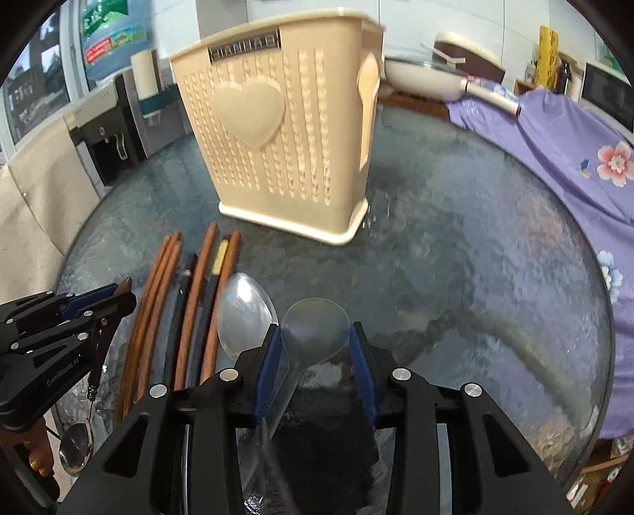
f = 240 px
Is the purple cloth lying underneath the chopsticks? No, the chopsticks are lying on the round glass tabletop.
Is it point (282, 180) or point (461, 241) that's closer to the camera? point (282, 180)
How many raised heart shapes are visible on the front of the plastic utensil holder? One heart
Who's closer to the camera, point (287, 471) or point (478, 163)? point (287, 471)
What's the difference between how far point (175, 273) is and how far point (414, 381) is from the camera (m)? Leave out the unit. 0.10
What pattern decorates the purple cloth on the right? Flowers
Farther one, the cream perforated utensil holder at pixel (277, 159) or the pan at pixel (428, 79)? pan
